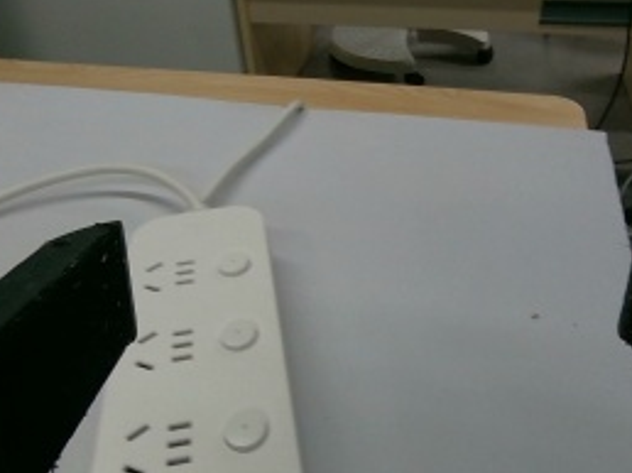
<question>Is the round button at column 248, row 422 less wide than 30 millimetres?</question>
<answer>Yes.</answer>
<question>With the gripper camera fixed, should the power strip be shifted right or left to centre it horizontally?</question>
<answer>Right.</answer>
